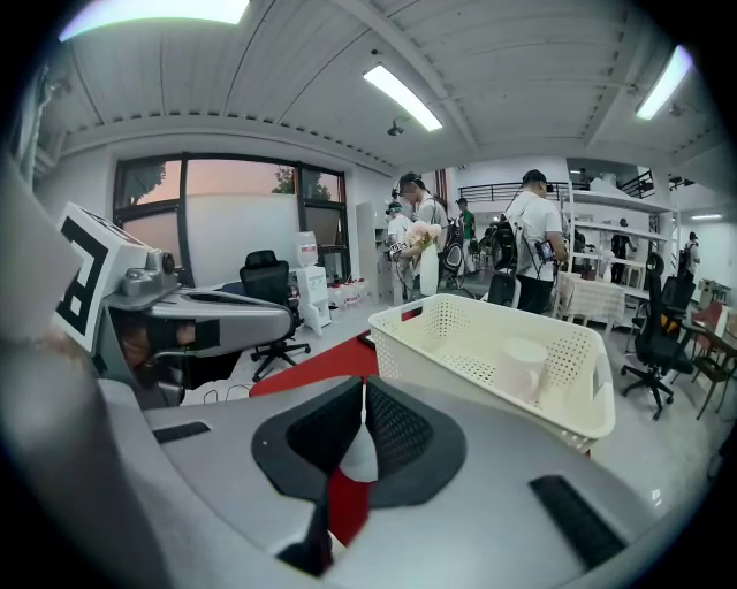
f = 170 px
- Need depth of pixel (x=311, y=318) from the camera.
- 2.305m.
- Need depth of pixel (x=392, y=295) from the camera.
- 3.267m.
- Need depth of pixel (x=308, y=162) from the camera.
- 2.499m.
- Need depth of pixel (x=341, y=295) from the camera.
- 2.763m.
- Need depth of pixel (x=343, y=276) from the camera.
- 3.444m.
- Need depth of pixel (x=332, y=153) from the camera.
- 2.381m.
